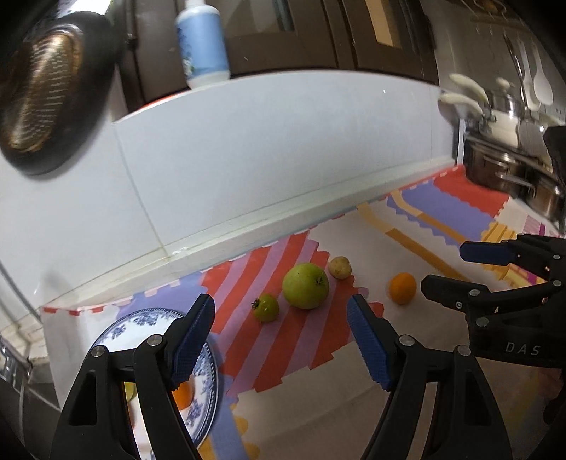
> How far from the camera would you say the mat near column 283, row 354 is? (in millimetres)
190 mm.
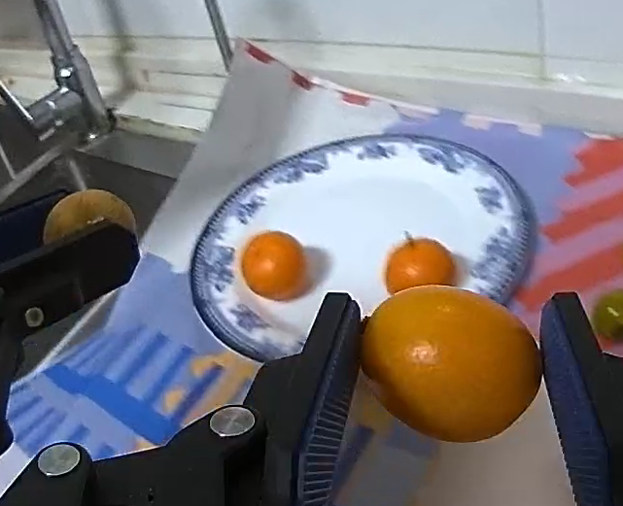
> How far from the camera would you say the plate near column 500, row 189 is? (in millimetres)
375 mm.
